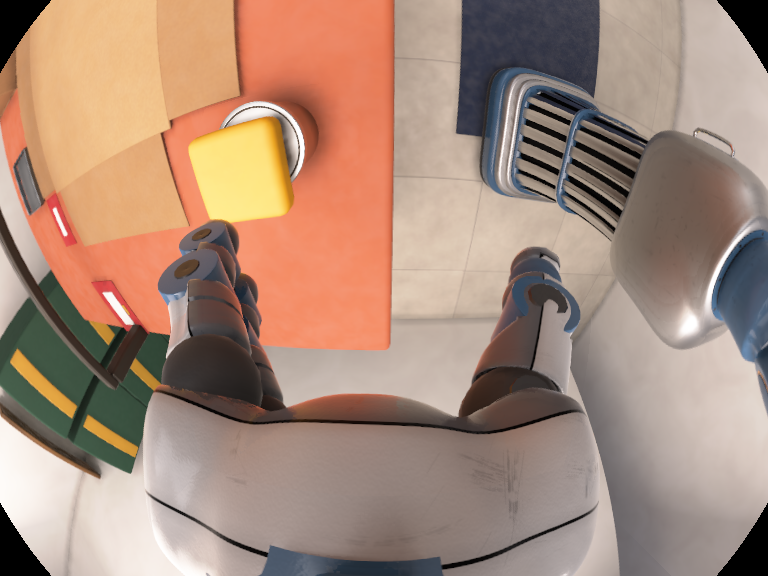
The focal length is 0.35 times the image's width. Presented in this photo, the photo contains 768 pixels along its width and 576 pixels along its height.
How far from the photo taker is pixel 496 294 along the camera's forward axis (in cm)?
149.0

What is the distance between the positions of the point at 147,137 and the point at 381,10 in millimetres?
373

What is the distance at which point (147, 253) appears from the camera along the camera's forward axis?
0.395 m

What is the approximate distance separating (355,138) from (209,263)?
0.283 meters

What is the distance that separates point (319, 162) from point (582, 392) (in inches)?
94.93

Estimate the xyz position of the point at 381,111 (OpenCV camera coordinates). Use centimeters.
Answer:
(-0.3, -20.9, 26.6)

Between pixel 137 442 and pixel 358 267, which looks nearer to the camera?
pixel 358 267

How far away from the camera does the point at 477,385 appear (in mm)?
62

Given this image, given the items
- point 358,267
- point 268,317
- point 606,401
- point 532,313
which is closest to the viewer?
point 532,313

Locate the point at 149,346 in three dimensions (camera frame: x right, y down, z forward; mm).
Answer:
(-1312, 327, 1048)

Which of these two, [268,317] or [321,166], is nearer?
[321,166]

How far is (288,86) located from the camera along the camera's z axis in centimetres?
23.9

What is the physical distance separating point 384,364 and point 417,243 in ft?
2.153

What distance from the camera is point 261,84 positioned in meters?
0.233

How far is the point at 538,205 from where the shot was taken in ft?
3.606

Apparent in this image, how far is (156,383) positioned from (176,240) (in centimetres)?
130.9

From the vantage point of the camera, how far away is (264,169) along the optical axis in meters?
0.203

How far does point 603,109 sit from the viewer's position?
2.366 ft

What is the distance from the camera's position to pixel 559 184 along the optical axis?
1.864 feet

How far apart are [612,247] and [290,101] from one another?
23.72 inches

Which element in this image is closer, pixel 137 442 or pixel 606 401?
pixel 137 442

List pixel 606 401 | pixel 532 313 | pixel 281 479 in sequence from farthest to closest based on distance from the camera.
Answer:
pixel 606 401, pixel 532 313, pixel 281 479

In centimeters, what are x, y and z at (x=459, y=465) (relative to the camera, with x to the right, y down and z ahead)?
(1.0, 2.4, 2.9)
